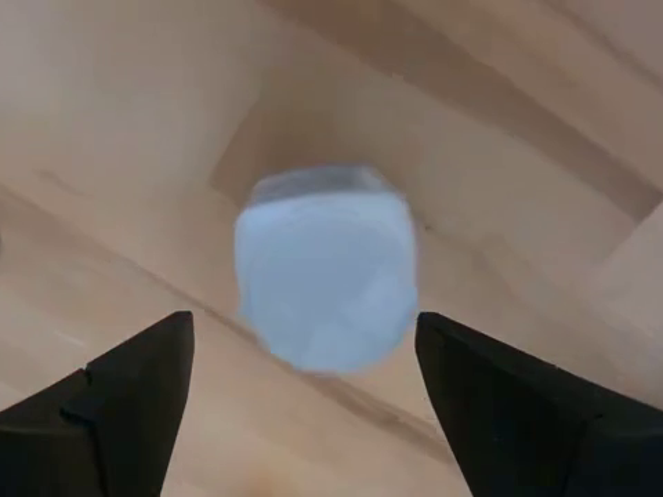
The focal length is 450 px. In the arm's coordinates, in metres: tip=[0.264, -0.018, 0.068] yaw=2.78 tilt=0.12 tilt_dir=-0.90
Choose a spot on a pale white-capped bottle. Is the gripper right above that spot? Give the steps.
Pale white-capped bottle: at (326, 269)
Where the gripper would land: (310, 328)
Offset right in the picture ≈ 0.003 m
Offset up in the picture ≈ 0.017 m
Picture right, in the arm's axes = (cos(yaw), sin(yaw)) = (cos(2.78), sin(2.78)) = (-0.935, 0.354)
Picture up, in the arm's axes = (-sin(yaw), cos(yaw)) = (-0.354, -0.935)
Move = offset right × picture right + offset up × picture up = 0.003 × (-0.935, 0.354) + 0.017 × (-0.354, -0.935) = (-0.009, -0.015) m
Target = tip + move = (0.264, -0.018) + (-0.009, -0.015) = (0.255, -0.033) m
Length of the move = √((-0.009)² + (-0.015)²) = 0.017 m
Lined up (within 0.02 m)? 0.017 < 0.02, so yes
